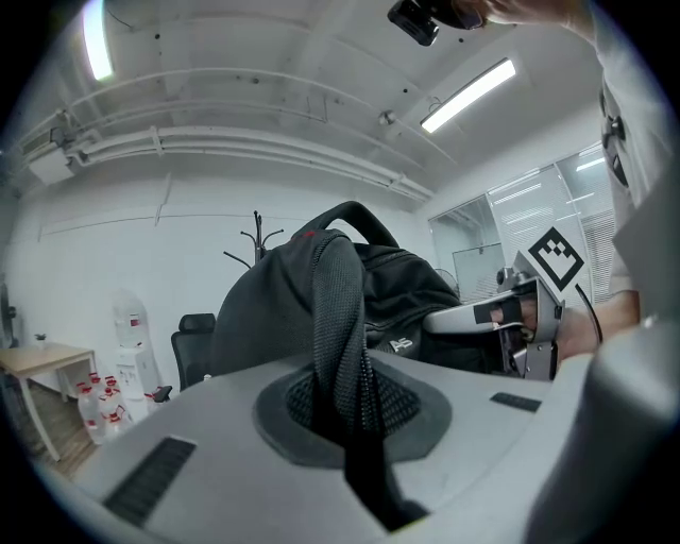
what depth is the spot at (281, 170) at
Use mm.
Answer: ~1826 millimetres
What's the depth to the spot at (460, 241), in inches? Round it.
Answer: ~95 inches
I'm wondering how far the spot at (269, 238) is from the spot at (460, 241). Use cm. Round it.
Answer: ~296 centimetres
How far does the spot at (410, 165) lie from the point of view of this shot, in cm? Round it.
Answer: ~253 centimetres
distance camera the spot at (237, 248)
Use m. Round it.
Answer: ~1.44 metres
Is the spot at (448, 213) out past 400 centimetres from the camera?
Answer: No
